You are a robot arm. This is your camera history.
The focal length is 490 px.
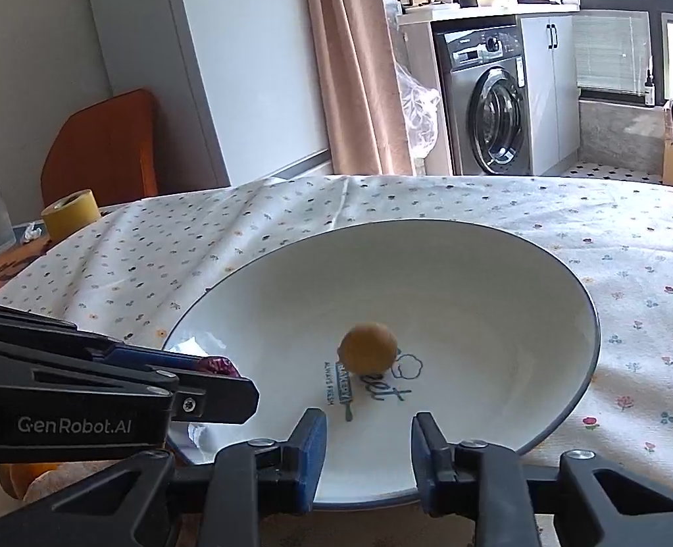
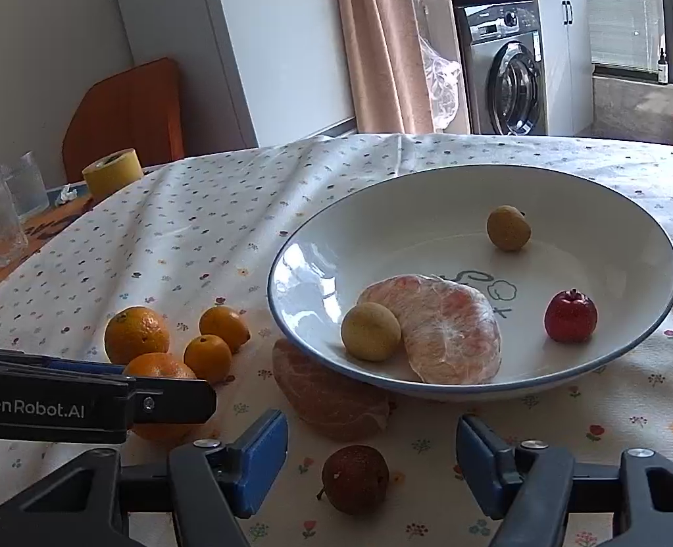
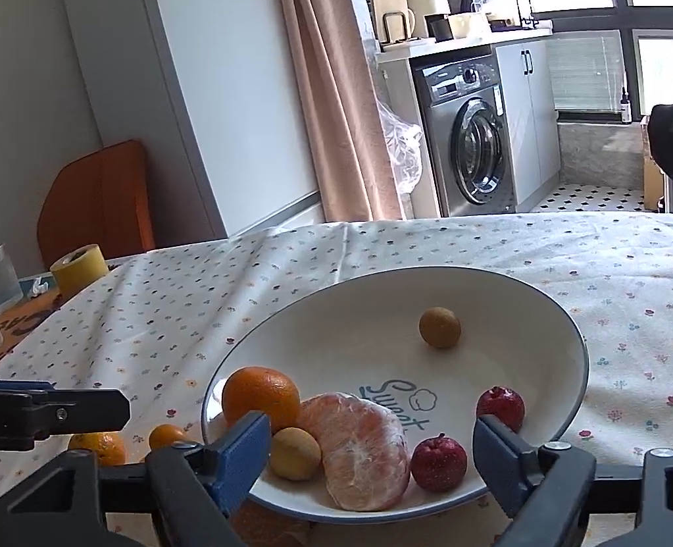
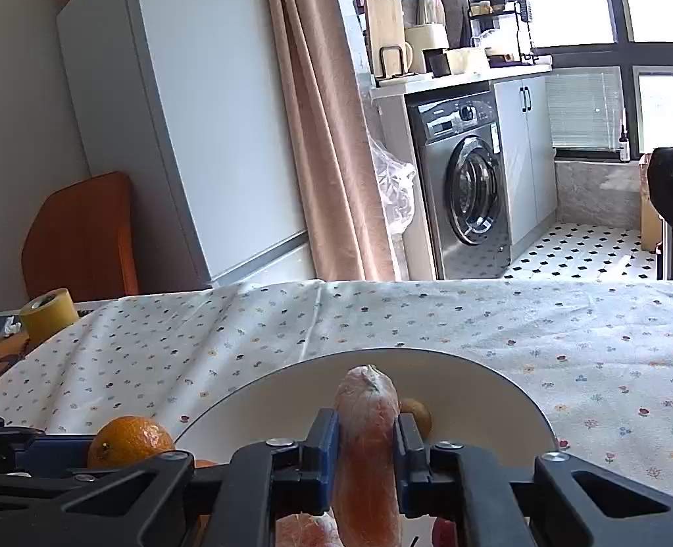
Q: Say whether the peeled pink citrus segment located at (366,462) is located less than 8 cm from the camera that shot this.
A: no
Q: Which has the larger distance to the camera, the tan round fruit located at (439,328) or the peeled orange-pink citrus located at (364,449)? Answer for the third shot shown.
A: the tan round fruit
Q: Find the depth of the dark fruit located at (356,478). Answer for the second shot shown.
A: 16.0 cm
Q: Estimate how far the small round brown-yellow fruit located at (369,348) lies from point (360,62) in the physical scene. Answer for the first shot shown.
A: 117.1 cm
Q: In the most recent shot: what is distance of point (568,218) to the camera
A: 261.1 cm
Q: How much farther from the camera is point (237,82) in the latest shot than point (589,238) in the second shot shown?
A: 86.2 cm
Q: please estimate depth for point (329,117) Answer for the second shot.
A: 124.8 cm
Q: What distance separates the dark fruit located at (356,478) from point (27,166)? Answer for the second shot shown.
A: 74.5 cm
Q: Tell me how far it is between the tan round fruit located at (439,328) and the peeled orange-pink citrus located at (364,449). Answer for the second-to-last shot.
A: 10.9 cm
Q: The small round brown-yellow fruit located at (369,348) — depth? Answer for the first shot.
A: 23.3 cm
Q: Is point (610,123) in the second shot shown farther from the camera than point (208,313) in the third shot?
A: yes
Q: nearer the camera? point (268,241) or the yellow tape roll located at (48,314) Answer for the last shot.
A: the yellow tape roll located at (48,314)
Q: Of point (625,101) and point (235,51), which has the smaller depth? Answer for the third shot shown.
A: point (235,51)
